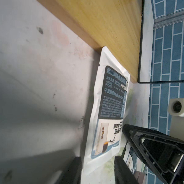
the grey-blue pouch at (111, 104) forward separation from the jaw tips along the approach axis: 45 mm
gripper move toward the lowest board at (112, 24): right 17 mm, up 106 mm, forward 79 mm
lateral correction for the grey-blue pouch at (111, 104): right
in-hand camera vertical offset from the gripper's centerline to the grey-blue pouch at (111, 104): up 26 mm
